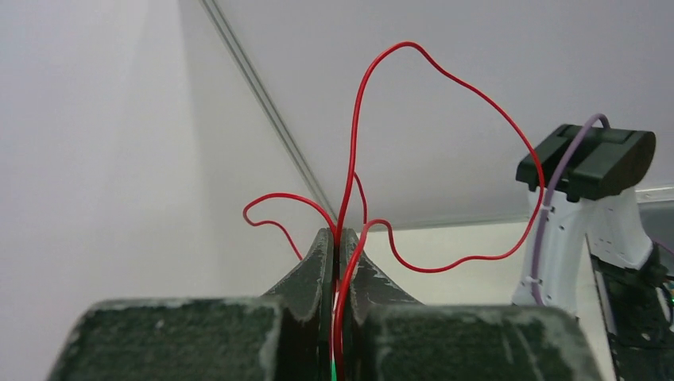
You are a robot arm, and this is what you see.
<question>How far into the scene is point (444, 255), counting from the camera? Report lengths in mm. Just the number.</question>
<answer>885</answer>
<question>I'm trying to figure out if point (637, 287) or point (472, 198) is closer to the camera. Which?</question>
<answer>point (637, 287)</answer>
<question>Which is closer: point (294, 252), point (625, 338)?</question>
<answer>point (625, 338)</answer>
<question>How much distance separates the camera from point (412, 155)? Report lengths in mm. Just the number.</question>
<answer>947</answer>
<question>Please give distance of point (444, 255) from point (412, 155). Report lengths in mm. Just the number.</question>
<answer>281</answer>
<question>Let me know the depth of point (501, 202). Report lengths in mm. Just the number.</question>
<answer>944</answer>
